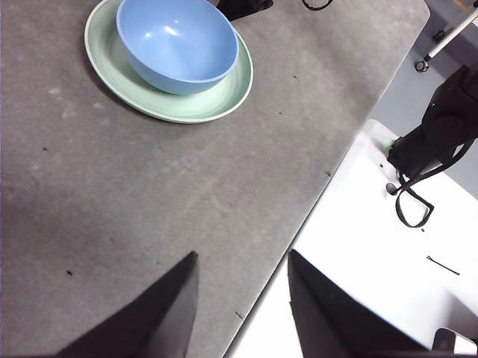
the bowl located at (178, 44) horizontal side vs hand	Left.
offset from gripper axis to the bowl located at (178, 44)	Left 8.7 centimeters; up 8.1 centimeters.
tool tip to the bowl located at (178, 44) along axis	36.6 centimeters.
